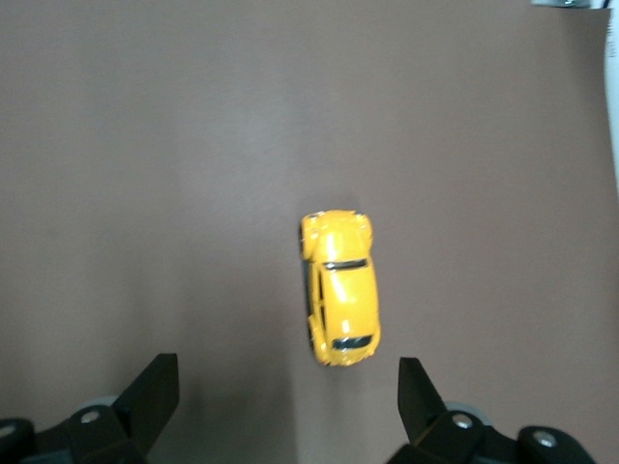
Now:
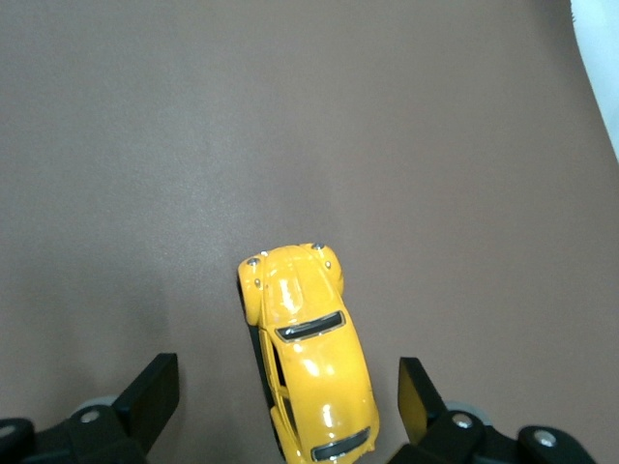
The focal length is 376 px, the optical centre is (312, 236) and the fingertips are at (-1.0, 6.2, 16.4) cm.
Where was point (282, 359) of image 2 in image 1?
[323, 281]
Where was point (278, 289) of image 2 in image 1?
[327, 238]
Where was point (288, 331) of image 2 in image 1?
[330, 265]
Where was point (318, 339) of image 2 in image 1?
[349, 273]
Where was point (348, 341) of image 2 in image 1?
[368, 279]
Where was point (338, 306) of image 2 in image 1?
[365, 256]
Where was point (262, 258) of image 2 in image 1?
[320, 215]
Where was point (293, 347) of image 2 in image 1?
[332, 275]
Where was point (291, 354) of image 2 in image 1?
[329, 279]
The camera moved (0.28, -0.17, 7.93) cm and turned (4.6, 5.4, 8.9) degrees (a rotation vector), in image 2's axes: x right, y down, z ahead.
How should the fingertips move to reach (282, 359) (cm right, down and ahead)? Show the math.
In image 1: (323, 281)
Lens distortion: small
With the camera's turn undone = (323, 281) rotated by (-4.6, -5.4, -8.9) degrees = (297, 312)
Shift in y = 312 − 359 = -47 px
Pixels from centre = 312 − 236 = 76 px
Depth = (focal length × move down − pixels from centre × move ahead) ÷ shift = (376 × (-0.17) − 76 × 7.93) ÷ (-47) = (-63.92 − 602.68) ÷ (-47) = -666.6 ÷ (-47) = 14.2 cm
Right of the camera = (x − centre x) × depth ÷ focal length = (282 − 312) × 14.2 ÷ 376 = -1.1 cm
Down from the camera = (y − centre y) × depth ÷ focal length = (359 − 236) × 14.2 ÷ 376 = 4.6 cm
Offset = (right, down, depth) − fingertips = (-1.1, 4.6, 14.2) − (-1.0, 6.2, 16.4) = (-0.1, -1.6, -2.2) cm
Between the fingers? maybe
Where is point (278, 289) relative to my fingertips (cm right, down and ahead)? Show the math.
In image 1: (327, 238)
Lens distortion: small
With the camera's turn undone = (327, 238) rotated by (-4.6, -5.4, -8.9) degrees = (294, 269)
Shift in y = 269 − 289 = -20 px
Pixels from centre = 269 − 236 = 33 px
Depth = (focal length × move down − pixels from centre × move ahead) ÷ shift = (376 × (-0.17) − 33 × 7.93) ÷ (-20) = (-63.92 − 261.69) ÷ (-20) = -325.61 ÷ (-20) = 16.3 cm
Right of the camera = (x − centre x) × depth ÷ focal length = (278 − 312) × 16.3 ÷ 376 = -1.5 cm
Down from the camera = (y − centre y) × depth ÷ focal length = (289 − 236) × 16.3 ÷ 376 = 2.3 cm
Offset = (right, down, depth) − fingertips = (-1.5, 2.3, 16.3) − (-1.0, 6.2, 16.4) = (-0.5, -3.9, -0.1) cm
Between the fingers? no
